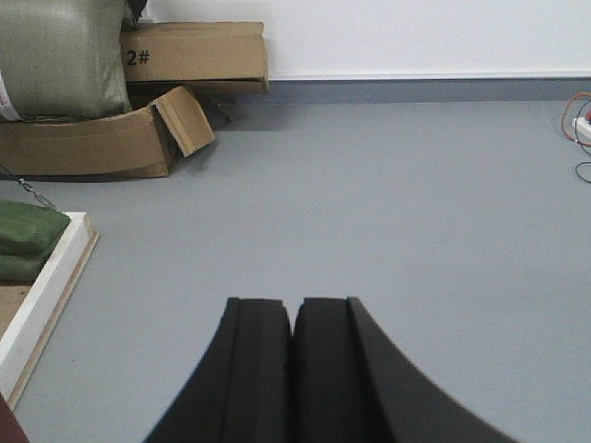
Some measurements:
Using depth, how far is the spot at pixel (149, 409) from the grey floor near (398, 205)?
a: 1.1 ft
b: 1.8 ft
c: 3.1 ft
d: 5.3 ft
c: 3.1 ft

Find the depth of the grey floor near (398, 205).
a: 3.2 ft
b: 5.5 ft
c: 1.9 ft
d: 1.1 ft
b: 5.5 ft

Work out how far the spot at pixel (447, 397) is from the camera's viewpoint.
0.3 ft

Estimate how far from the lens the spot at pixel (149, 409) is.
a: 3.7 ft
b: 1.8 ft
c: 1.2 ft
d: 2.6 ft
a: 3.7 ft

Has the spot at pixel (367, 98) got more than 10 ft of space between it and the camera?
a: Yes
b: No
b: No

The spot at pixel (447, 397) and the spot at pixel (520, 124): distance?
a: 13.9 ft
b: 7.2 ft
b: 7.2 ft

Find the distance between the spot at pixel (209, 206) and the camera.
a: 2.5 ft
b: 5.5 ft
b: 5.5 ft

